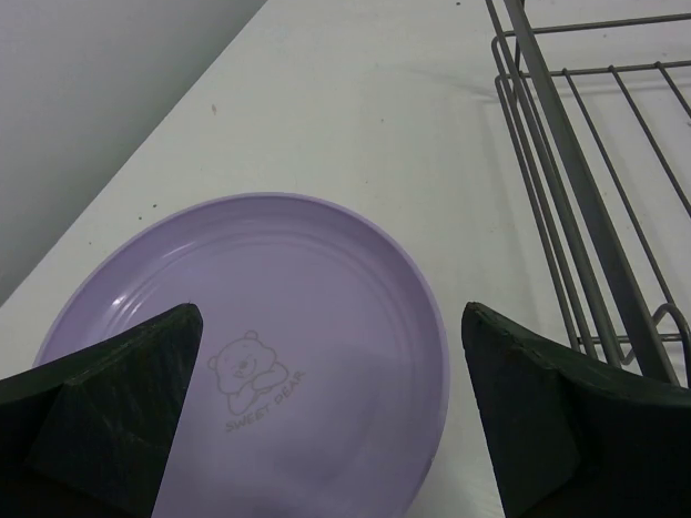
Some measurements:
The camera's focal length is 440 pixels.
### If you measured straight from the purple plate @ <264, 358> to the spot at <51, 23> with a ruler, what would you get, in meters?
0.333m.

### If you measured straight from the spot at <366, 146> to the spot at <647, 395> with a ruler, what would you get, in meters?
0.262m.

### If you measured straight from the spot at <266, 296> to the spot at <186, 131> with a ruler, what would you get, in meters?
0.174m.

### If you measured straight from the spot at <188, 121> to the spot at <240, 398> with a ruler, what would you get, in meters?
0.237m.

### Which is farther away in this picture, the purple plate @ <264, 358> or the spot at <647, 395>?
The purple plate @ <264, 358>.

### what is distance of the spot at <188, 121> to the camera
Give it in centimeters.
34.9cm.

